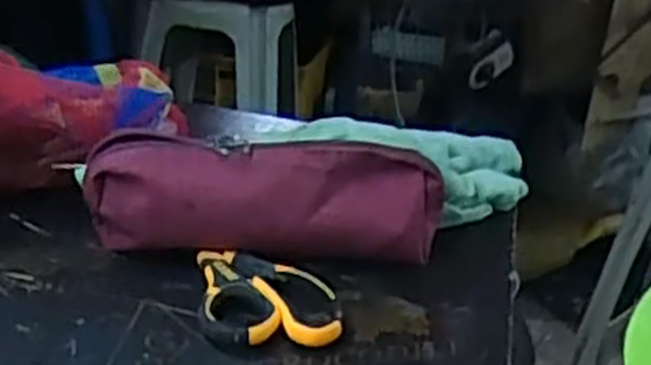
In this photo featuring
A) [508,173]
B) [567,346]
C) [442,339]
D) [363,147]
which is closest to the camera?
[442,339]

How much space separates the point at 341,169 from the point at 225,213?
0.077 meters

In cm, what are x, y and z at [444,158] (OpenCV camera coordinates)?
(8.2, -1.7, 67.5)

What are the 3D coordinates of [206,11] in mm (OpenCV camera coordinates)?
(-239, -343, 1921)

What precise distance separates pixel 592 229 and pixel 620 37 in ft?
1.244

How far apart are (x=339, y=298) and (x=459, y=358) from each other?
0.274 ft

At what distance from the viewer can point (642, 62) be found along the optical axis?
1915 millimetres

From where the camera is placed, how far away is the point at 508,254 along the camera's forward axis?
653mm

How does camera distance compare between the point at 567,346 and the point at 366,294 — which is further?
the point at 567,346

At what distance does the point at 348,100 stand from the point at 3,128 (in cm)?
168.6

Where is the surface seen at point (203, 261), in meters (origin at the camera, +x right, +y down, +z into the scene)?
(-0.076, 0.049, 0.593)

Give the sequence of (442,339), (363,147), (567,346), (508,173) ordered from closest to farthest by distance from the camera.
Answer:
(442,339)
(363,147)
(508,173)
(567,346)

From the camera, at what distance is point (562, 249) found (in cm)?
195.2

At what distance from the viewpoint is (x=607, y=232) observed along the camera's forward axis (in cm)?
196.7

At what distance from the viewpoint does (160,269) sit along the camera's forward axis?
58.6 centimetres

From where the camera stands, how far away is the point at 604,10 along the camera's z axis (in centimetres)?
177.3

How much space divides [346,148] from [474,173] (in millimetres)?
125

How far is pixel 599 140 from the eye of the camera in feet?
6.482

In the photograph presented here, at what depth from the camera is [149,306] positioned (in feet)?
1.812

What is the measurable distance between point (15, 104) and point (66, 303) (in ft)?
0.448

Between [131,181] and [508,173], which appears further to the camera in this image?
[508,173]

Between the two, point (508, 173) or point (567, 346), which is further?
point (567, 346)

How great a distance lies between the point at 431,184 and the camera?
617 millimetres
